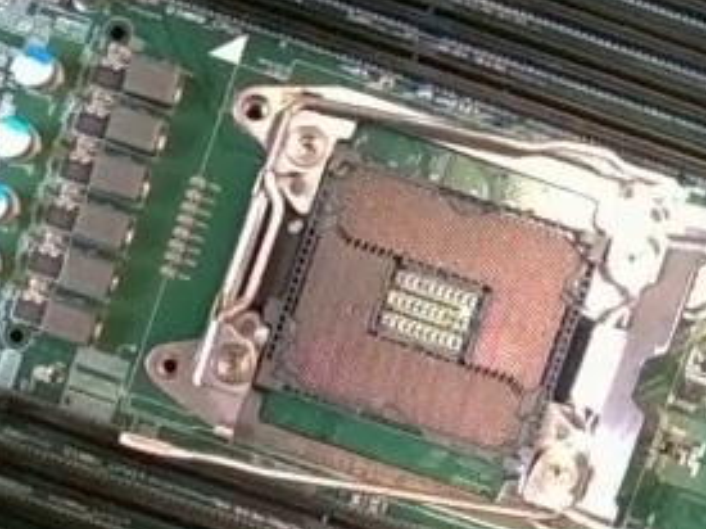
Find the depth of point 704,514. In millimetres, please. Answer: 217
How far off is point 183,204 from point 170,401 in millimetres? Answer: 41
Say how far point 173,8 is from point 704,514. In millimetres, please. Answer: 153
